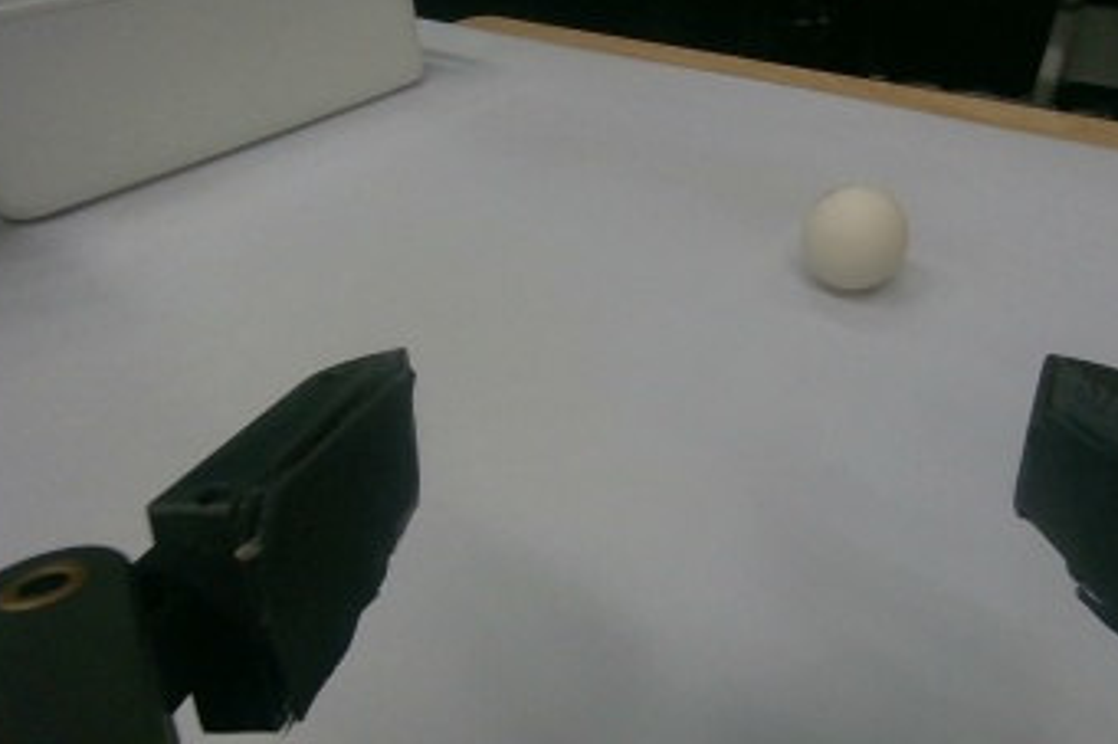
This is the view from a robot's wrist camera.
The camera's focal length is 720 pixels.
Looking at a transparency of this image from the side where it reads correctly, is the ping-pong ball to the right or left?
=> right
Gust hitting the ping-pong ball on its outward-facing side: would it move left or right in the photo?
=> left
